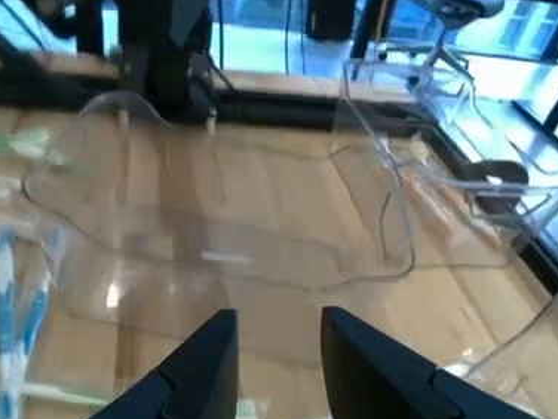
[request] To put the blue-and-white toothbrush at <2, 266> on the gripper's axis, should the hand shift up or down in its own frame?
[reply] Down
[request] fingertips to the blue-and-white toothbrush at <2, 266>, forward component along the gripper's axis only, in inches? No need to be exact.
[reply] 9 in
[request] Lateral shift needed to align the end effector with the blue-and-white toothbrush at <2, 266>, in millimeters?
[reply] Left 184 mm
